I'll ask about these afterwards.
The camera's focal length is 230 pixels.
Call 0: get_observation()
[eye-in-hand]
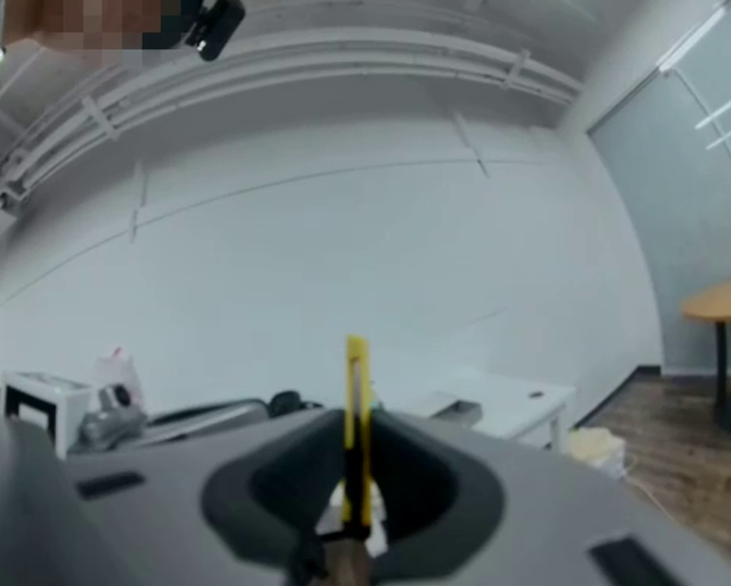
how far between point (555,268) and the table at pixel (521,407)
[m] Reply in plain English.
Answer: Just about 1.23 m.
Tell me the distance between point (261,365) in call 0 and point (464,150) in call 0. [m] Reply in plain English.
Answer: Close to 1.90 m.
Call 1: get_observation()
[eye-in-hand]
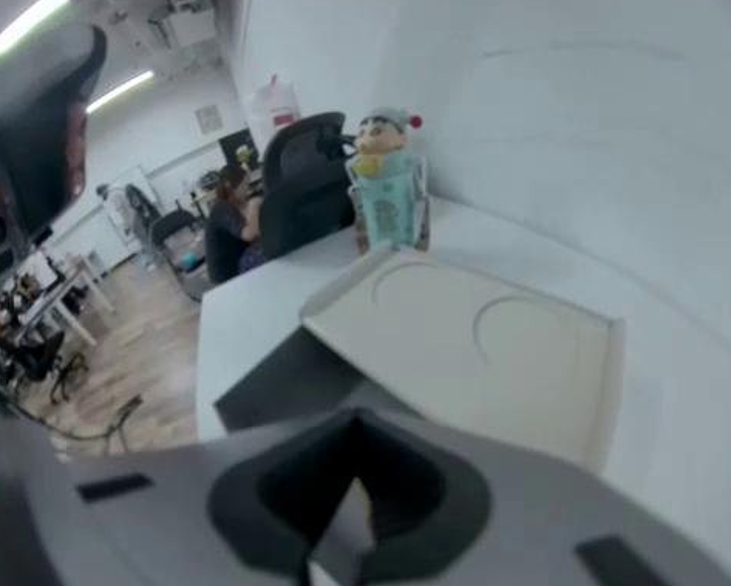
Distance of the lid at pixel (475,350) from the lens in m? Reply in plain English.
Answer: Approximately 0.15 m.
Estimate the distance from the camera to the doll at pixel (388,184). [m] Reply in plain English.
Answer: About 0.27 m from the camera.
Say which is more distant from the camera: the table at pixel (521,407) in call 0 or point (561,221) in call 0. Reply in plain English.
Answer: point (561,221) in call 0
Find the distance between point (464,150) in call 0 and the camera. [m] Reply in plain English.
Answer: Point (464,150) in call 0 sits about 1.47 m away.
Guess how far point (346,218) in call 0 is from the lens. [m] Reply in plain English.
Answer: That's 1.25 m.
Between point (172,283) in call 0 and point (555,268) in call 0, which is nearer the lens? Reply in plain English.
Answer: Pretty sure it's point (172,283) in call 0.
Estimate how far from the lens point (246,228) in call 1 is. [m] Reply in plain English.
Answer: 1.20 m from the camera.
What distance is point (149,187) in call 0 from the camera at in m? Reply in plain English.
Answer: 1.18 m.
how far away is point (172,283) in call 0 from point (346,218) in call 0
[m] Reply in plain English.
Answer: Just about 1.05 m.
